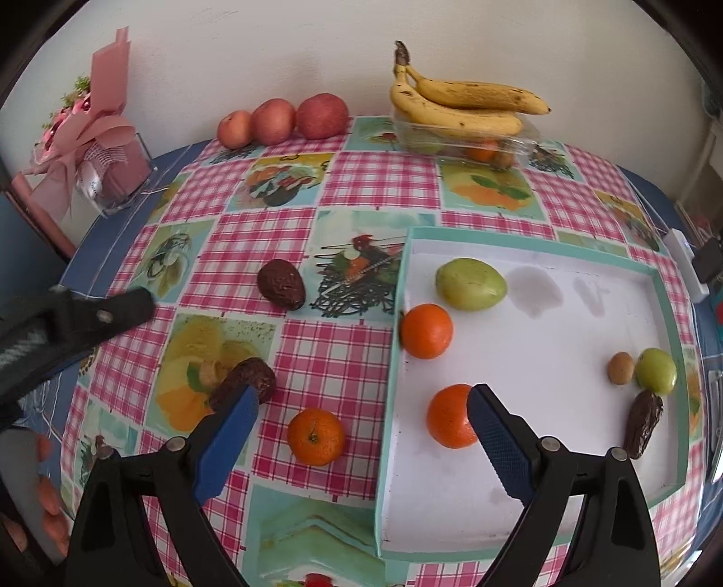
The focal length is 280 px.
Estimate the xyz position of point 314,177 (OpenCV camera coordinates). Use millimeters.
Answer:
(-53, -154, 291)

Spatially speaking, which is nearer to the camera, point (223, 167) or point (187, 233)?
point (187, 233)

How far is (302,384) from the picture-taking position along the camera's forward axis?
18.8 cm

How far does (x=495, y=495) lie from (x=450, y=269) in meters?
0.155

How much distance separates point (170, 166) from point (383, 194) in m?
0.453

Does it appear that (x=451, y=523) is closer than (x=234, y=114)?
Yes

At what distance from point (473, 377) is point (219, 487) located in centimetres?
16.3

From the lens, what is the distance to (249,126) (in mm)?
346

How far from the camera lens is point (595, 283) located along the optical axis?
7.63 inches

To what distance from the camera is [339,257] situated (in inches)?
9.31

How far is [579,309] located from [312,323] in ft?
0.745

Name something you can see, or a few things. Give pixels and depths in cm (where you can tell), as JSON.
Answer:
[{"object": "white tray", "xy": [392, 343]}, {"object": "loose orange", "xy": [315, 436], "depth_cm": 14.5}, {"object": "large green fruit", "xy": [470, 283], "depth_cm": 17.0}, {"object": "small brown fruit", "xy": [620, 368]}]

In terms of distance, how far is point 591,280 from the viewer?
0.196 m

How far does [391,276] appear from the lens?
22.2 centimetres

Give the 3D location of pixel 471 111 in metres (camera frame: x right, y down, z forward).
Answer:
(0.136, -0.245, 0.255)

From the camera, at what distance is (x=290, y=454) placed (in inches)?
6.47

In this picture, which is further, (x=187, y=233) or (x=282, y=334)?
(x=187, y=233)

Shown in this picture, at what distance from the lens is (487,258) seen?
0.215 meters
